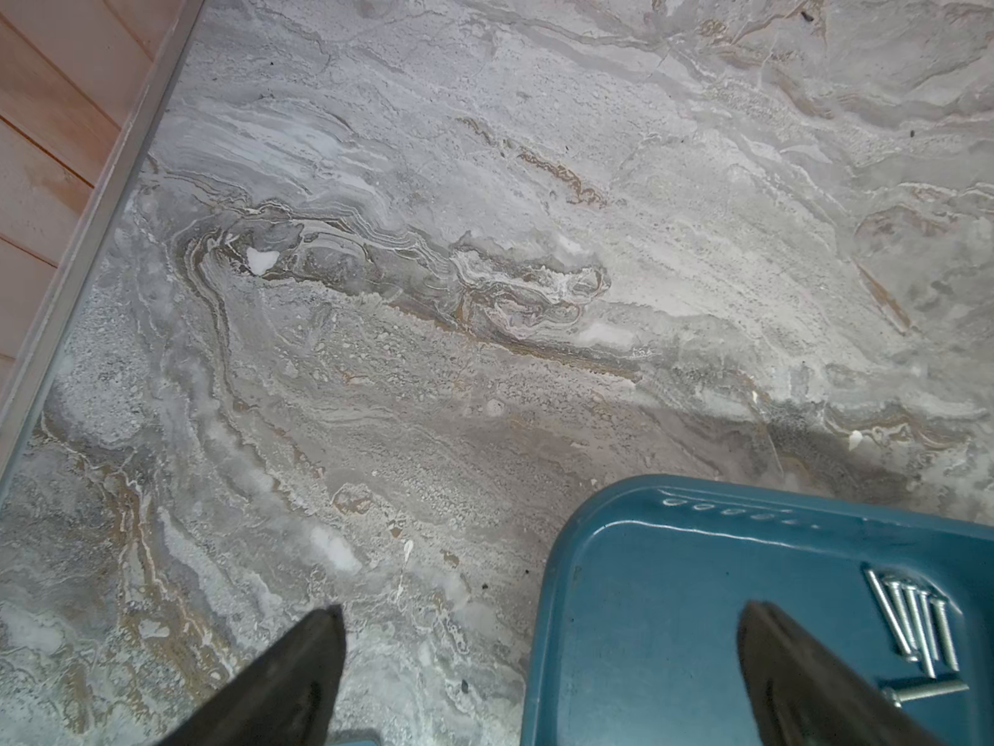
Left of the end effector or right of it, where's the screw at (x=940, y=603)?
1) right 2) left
1

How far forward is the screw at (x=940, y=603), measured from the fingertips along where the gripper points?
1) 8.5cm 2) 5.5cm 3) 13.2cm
1

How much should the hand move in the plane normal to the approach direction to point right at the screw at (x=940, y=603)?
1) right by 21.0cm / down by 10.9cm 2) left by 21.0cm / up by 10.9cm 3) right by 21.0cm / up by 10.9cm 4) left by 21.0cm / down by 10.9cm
1

